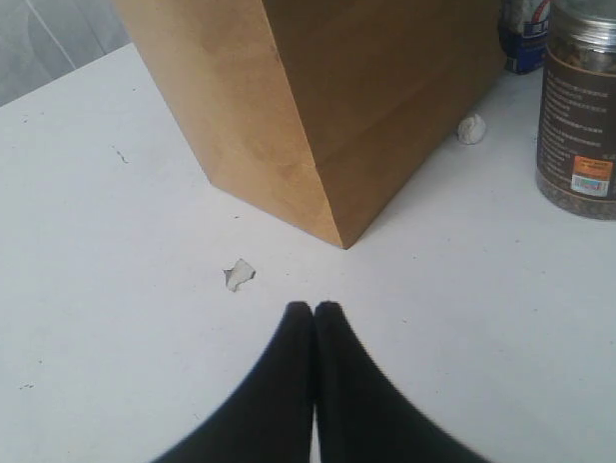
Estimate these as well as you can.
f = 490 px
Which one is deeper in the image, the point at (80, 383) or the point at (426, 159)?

point at (426, 159)

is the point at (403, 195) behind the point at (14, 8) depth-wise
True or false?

false

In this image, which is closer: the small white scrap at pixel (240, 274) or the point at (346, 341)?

point at (346, 341)

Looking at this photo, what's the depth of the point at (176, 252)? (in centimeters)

35.6

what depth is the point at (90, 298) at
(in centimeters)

34.4

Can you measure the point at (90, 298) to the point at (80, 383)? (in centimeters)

6.7

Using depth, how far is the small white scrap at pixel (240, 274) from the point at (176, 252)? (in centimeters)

6.0

